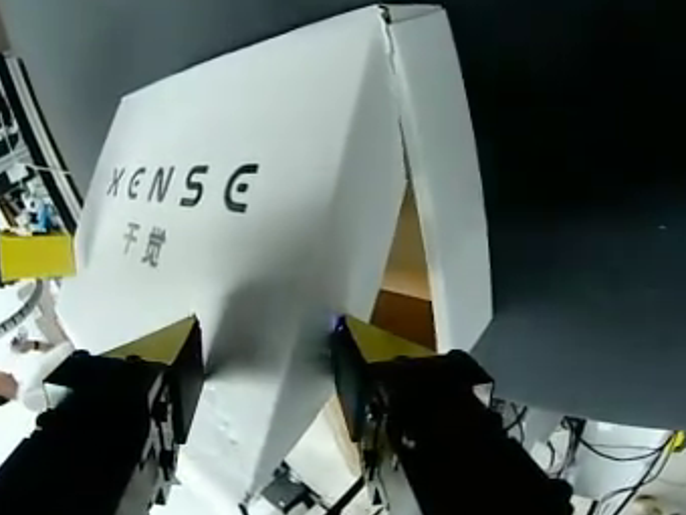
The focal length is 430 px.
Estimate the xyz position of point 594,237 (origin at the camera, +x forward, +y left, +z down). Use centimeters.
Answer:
(14.0, -9.5, -0.3)

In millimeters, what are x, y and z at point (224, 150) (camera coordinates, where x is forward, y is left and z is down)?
(147, 43, -39)

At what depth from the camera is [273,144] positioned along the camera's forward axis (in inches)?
5.17

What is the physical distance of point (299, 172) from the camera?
4.86 inches

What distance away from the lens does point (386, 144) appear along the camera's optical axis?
4.91 inches

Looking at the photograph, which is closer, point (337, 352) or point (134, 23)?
point (337, 352)

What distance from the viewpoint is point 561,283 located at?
0.524ft

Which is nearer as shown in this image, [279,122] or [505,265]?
[279,122]

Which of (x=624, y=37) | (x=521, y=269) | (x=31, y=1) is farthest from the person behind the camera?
(x=31, y=1)

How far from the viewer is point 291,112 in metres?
0.128

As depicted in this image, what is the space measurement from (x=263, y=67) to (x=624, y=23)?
0.413 feet

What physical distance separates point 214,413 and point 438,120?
118 millimetres

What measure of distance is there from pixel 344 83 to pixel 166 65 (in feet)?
0.626

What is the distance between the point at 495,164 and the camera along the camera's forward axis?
0.493 ft

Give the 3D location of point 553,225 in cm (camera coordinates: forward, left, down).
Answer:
(14.9, -8.1, -0.9)

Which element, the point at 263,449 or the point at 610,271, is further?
the point at 610,271

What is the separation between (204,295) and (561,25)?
146 mm

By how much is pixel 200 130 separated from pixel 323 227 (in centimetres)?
8.2

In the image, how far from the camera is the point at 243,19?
0.599ft

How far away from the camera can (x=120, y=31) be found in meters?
0.262

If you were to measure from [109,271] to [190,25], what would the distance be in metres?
0.148

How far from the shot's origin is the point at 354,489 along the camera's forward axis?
4.137 feet

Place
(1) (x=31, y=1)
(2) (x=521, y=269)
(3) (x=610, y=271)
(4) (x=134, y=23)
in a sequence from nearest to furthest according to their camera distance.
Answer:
(3) (x=610, y=271)
(2) (x=521, y=269)
(4) (x=134, y=23)
(1) (x=31, y=1)
